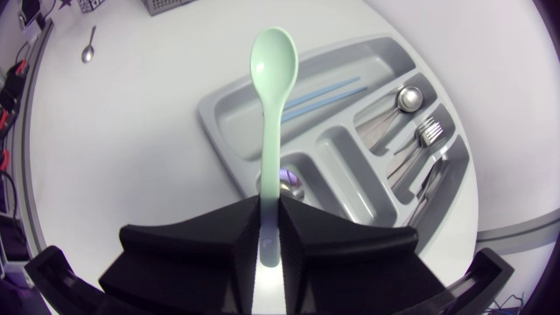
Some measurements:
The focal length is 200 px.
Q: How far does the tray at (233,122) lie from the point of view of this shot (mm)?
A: Roughly 218 mm
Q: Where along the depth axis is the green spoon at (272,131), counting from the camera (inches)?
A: Roughly 4.0 in
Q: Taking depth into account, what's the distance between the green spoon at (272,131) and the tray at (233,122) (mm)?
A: Roughly 126 mm
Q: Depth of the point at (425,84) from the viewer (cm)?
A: Roughly 26.3 cm
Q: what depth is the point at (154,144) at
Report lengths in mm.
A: Roughly 193 mm
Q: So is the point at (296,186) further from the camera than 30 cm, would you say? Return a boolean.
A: False
